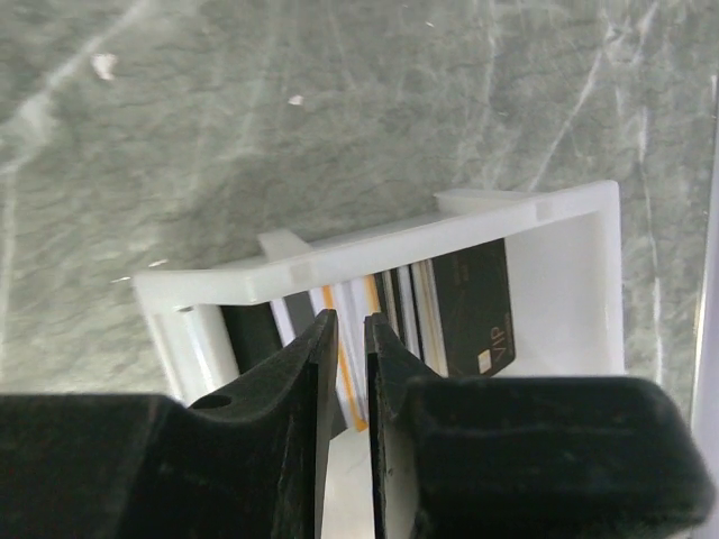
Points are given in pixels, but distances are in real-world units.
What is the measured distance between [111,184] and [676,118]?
1.032ft

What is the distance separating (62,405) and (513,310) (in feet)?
0.75

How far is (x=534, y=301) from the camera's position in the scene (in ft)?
0.72

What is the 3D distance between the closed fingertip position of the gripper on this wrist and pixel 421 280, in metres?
0.06

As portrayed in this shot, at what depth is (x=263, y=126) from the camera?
0.20 m

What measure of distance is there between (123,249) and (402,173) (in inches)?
5.22

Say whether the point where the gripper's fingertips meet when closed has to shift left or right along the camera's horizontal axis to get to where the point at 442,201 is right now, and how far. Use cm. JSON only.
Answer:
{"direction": "right", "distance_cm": 4.0}

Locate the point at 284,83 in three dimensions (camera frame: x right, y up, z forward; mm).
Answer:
(-37, 81, 195)

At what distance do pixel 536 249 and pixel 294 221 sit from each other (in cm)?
11.4

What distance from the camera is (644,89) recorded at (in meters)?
0.26

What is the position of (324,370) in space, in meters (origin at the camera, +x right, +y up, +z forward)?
(-0.011, -0.027, 0.113)

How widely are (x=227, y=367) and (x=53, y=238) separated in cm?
8.9

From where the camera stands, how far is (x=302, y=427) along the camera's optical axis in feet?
0.25

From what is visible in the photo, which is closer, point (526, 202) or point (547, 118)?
point (526, 202)

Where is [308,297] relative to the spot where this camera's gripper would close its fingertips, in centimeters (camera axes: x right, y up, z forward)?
(-2.3, 0.3, 4.5)

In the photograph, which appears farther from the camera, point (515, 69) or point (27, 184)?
point (515, 69)

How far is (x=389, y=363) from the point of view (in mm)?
95

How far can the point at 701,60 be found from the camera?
0.27 m

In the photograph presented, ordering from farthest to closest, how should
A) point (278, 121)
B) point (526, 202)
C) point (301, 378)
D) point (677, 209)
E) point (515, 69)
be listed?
point (677, 209) > point (515, 69) > point (278, 121) > point (526, 202) > point (301, 378)

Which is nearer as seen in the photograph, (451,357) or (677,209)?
(451,357)

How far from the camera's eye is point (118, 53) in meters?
0.17

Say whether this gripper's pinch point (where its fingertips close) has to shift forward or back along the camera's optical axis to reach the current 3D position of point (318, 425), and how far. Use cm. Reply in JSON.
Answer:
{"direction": "back", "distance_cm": 5.1}

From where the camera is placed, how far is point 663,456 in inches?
1.21

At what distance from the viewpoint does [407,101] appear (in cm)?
21.4

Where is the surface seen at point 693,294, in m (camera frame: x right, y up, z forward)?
(0.227, -0.020, 0.305)

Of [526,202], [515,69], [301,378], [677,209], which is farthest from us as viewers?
[677,209]

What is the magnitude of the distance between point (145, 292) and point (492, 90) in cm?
18.9
